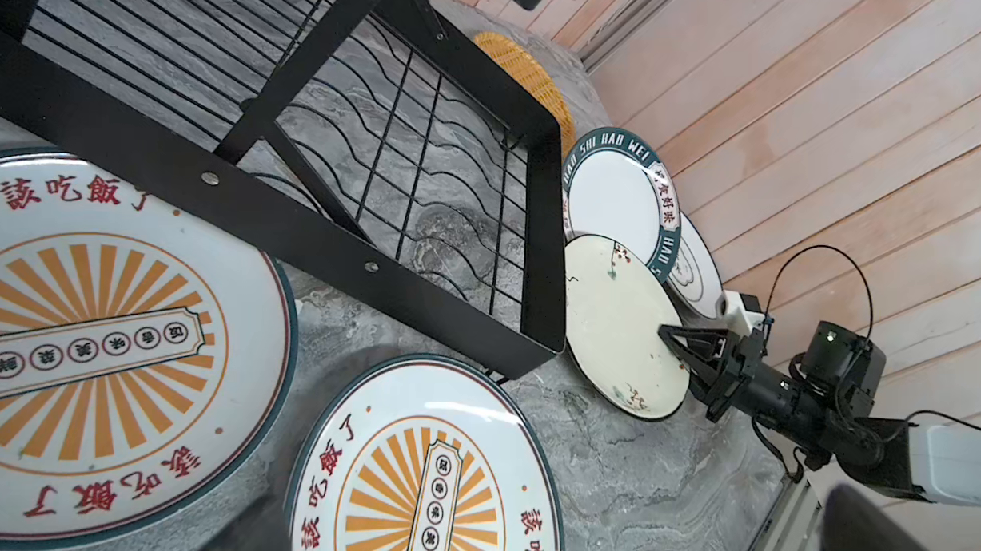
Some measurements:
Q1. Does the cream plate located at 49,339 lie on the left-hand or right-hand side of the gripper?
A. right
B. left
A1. B

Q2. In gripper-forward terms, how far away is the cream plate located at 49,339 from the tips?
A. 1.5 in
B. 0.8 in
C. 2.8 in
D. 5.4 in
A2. D

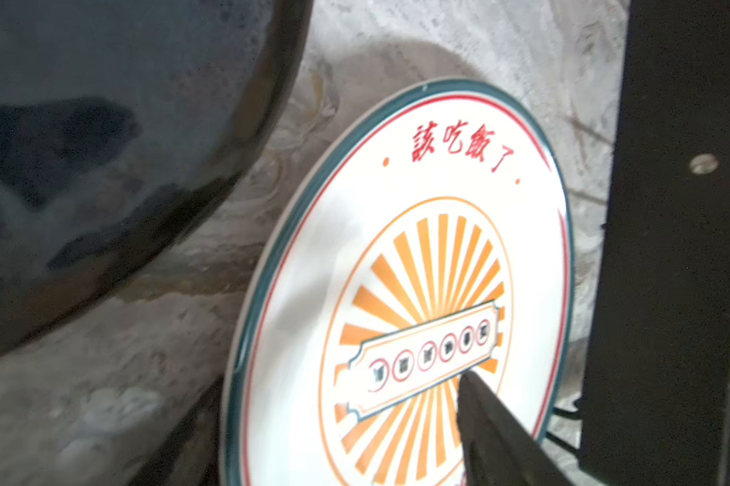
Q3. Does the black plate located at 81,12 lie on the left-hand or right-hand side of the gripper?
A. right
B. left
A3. B

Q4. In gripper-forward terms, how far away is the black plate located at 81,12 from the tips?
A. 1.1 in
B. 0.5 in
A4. B

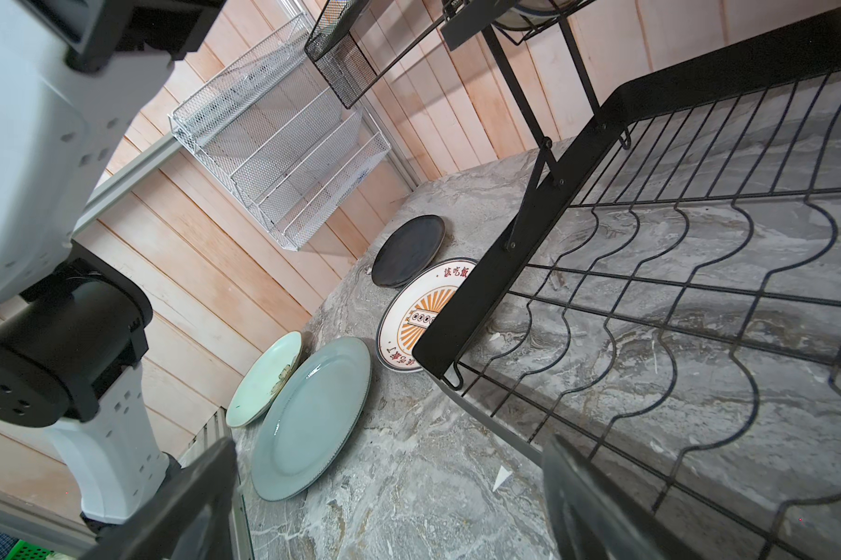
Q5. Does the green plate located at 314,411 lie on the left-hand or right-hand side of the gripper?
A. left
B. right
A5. A

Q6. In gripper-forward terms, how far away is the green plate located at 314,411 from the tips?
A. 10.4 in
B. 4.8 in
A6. A

